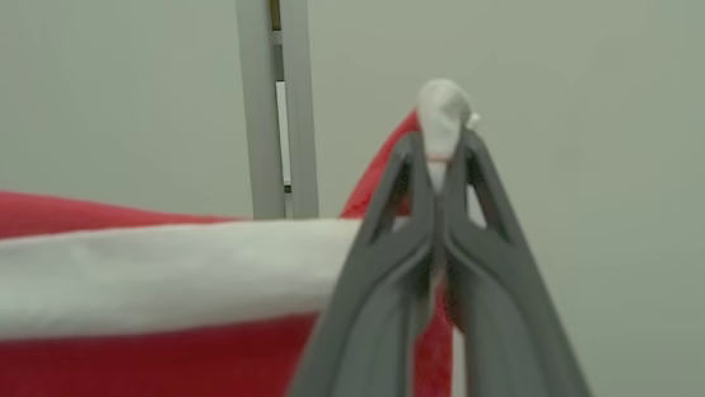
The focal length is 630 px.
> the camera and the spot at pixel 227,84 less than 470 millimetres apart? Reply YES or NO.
NO
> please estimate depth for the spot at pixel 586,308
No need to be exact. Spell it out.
seven hundred forty-eight millimetres
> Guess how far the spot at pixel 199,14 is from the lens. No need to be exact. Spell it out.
seven hundred thirty-five millimetres
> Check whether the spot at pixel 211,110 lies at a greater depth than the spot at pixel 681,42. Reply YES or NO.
YES
